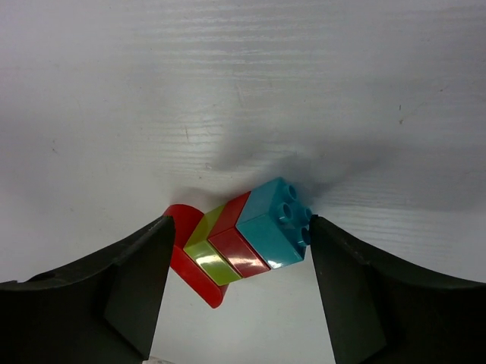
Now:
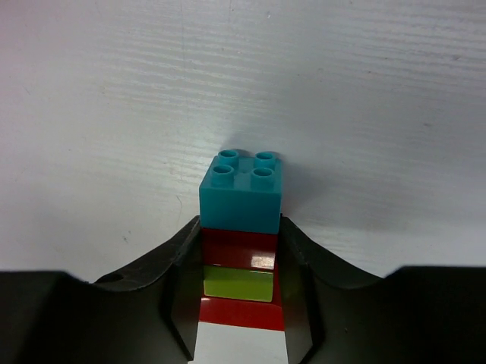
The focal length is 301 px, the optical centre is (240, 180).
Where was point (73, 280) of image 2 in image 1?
on the gripper
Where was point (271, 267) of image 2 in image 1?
moved
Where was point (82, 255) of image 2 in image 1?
[29, 169]
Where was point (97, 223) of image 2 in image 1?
[26, 133]
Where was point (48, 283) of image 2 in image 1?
on the gripper
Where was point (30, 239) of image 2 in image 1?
out of view
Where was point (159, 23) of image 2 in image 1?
out of view
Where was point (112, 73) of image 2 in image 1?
out of view
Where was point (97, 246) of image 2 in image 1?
[35, 157]
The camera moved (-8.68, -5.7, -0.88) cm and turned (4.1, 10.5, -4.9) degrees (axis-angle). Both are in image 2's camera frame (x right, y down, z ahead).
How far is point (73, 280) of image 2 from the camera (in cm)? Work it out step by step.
Same point in image 1: it moves with the camera, so can't triangulate
Depth by eye ≈ 3.9 cm
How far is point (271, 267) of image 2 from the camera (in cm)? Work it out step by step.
Same point in image 1: it moved, so can't triangulate
Depth by eye ≈ 12.6 cm
